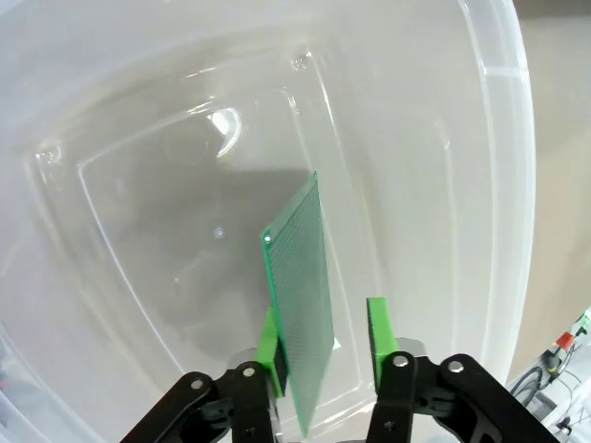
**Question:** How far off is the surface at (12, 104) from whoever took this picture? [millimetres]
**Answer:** The depth is 122 mm.

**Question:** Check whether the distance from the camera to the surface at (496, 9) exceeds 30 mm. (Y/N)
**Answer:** Y

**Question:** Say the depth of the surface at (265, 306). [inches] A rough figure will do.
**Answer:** 8 in or so.

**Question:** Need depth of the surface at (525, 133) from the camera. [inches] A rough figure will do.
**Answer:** About 4 in from the camera.

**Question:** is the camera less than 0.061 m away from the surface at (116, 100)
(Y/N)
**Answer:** N

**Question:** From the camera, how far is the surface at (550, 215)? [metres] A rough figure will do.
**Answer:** About 0.29 m.

